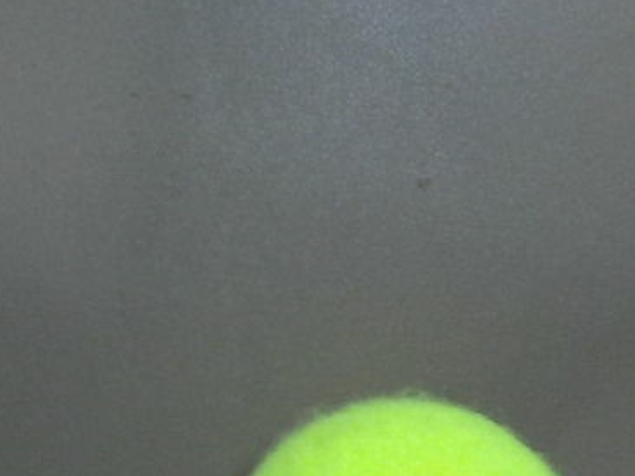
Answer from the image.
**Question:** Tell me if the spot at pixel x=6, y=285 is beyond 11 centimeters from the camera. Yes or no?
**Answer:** Yes.

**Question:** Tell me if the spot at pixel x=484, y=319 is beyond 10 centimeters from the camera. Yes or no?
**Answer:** Yes.

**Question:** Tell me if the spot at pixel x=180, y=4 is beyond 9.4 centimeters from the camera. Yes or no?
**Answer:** Yes.

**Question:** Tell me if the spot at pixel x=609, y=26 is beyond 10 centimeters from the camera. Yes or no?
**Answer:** Yes.

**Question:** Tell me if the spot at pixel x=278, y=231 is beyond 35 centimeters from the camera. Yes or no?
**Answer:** No.

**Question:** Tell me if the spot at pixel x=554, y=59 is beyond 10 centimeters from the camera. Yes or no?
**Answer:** Yes.

